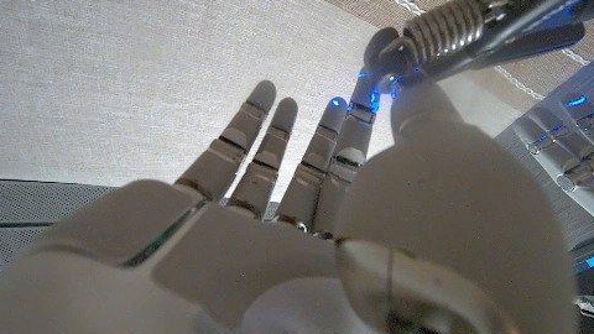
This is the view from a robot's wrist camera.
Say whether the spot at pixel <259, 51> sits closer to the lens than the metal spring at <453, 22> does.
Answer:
no
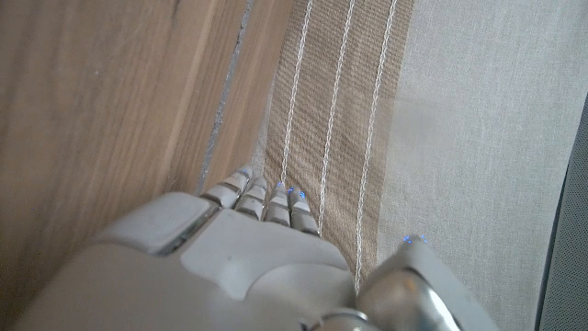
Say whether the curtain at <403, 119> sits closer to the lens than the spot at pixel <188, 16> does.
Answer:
no
